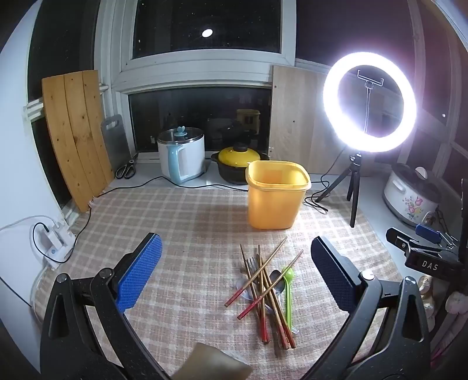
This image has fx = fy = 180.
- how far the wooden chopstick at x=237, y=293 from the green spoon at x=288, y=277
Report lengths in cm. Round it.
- 11 cm.
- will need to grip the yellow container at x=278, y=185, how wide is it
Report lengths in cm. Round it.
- 12 cm.
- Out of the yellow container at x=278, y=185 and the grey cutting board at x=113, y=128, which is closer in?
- The yellow container.
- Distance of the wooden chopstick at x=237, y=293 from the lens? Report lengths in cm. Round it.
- 28 cm.
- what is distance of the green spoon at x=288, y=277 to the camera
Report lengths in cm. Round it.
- 31 cm.
